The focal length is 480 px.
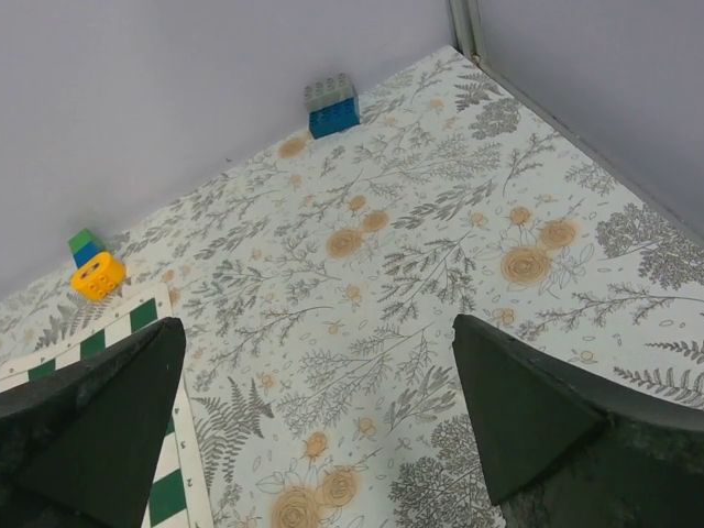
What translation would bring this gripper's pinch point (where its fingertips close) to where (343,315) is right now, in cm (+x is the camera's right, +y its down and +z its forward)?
(0.2, 2.9, 30.6)

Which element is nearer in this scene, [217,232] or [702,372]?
[702,372]

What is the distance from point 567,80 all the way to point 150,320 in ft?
1.71

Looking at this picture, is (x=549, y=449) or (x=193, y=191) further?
(x=193, y=191)

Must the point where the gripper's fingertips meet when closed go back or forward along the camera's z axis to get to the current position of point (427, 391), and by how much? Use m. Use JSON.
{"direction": "forward", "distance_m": 0.235}

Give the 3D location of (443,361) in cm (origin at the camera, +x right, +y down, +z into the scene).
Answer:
(7.4, 8.0, 39.4)

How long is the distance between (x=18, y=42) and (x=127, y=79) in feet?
0.37

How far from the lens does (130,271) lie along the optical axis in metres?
0.61

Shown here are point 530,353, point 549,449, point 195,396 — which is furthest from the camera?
point 195,396

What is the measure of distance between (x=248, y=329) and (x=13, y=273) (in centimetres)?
45.0

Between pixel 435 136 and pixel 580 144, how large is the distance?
15.0 centimetres

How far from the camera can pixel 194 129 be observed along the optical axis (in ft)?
2.05

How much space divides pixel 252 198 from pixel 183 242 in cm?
10.7

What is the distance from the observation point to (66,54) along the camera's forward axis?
51.2cm

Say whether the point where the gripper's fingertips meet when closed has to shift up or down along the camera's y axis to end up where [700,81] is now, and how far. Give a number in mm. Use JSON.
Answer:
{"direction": "up", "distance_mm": 149}

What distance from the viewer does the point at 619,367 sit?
0.35 meters

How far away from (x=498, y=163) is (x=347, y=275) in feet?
0.63

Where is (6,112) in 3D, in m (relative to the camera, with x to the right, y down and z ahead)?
(-0.408, -0.179, 0.530)

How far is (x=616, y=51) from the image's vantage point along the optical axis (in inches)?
16.21

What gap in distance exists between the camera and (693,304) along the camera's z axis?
35.5 cm

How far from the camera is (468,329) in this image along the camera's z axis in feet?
0.45

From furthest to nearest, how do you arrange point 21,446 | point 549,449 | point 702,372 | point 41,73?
1. point 41,73
2. point 702,372
3. point 549,449
4. point 21,446

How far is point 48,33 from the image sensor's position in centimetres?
49.4

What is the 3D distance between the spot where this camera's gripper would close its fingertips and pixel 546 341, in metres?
0.28

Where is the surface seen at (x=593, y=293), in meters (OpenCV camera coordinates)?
(0.188, 0.023, 0.384)

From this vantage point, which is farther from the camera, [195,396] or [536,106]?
[536,106]

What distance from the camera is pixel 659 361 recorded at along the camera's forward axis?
0.34 m
